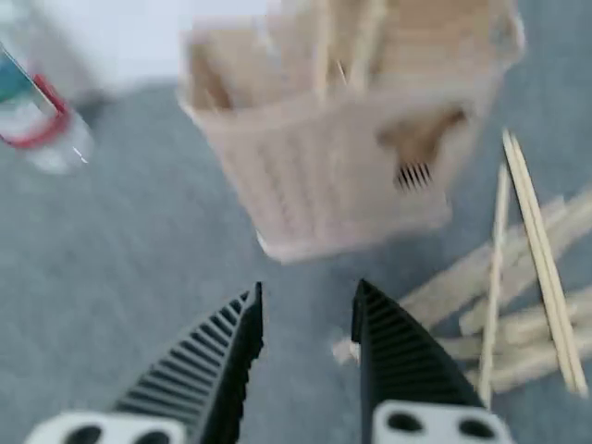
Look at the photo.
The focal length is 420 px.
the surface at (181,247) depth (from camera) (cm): 29.0
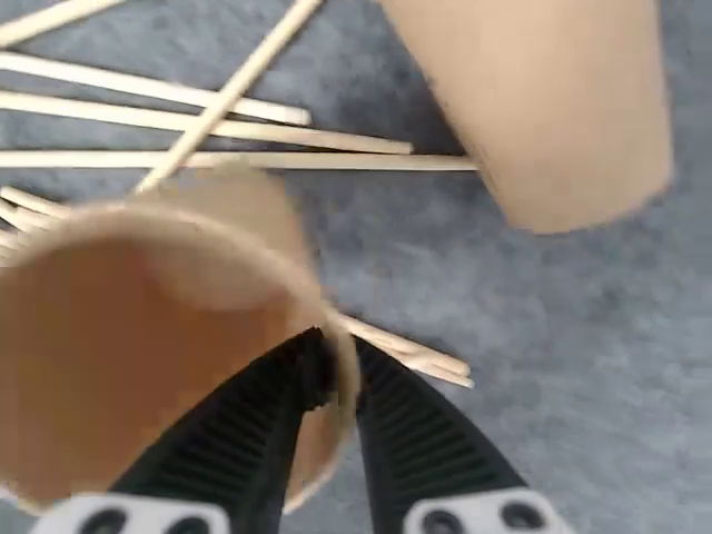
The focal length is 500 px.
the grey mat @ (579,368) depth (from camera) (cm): 22.8
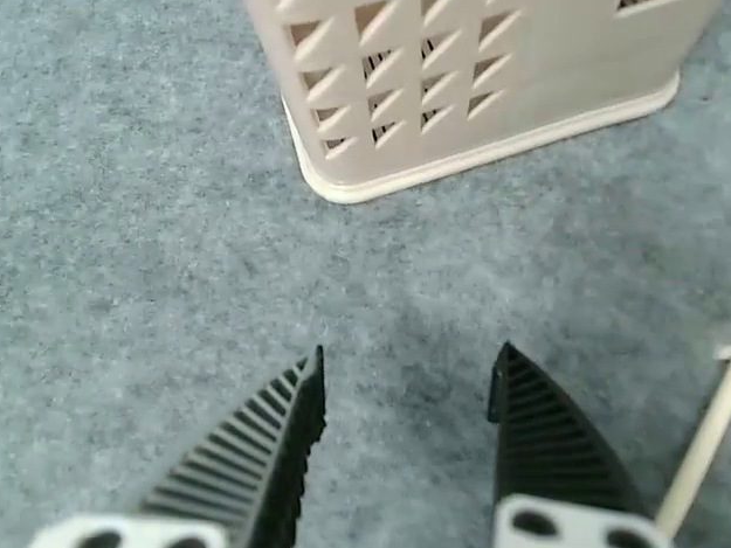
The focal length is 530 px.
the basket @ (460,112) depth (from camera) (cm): 16.0
